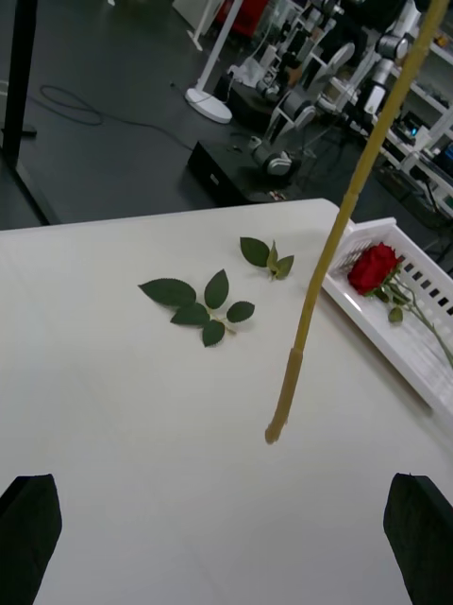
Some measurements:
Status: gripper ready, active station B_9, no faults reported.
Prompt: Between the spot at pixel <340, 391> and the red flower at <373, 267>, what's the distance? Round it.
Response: 12 inches.

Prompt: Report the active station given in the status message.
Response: The active station is B_9.

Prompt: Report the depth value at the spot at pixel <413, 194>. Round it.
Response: 169 inches.

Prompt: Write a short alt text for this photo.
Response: A white table with loose green leaves, a thin tan rod hanging above it and a red rose in a white basket.

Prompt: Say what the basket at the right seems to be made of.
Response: It seems to be made of plastic.

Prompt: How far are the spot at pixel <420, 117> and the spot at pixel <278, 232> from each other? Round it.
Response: 217 inches.

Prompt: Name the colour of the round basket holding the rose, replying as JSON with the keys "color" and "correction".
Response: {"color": "white", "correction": "The basket is not round; it has straight sides."}

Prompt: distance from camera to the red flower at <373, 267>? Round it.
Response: 28 inches.

